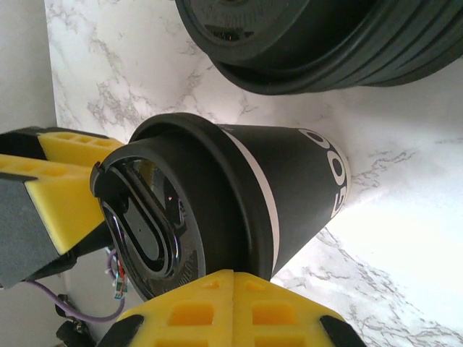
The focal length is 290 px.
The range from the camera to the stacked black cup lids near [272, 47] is 6.9 cm.
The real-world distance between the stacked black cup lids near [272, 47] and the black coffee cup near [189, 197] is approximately 4.9 cm.
